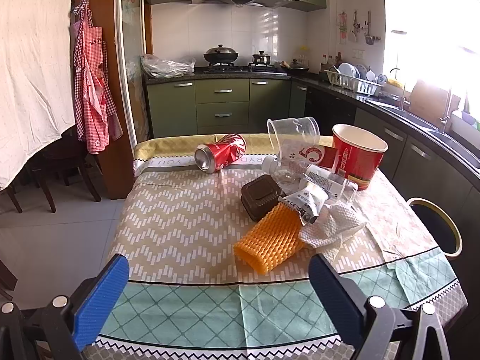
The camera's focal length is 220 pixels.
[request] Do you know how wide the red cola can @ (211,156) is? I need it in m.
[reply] 0.053 m.
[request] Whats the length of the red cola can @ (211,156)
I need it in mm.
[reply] 115 mm.
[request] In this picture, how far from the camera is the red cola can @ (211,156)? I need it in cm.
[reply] 40.8 cm.
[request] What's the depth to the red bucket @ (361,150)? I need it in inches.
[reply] 12.9 in.
